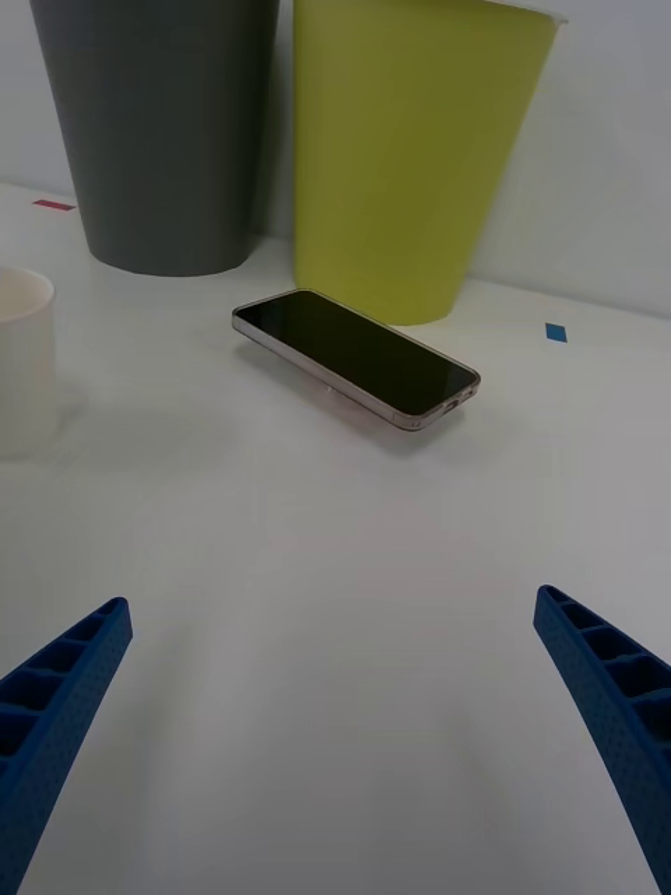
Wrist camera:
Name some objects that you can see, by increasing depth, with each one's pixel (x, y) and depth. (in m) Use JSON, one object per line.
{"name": "black smartphone", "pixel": [411, 385], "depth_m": 0.331}
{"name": "yellow-green bin", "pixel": [410, 113], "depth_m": 0.373}
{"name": "dark gray bin", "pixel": [161, 104], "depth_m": 0.405}

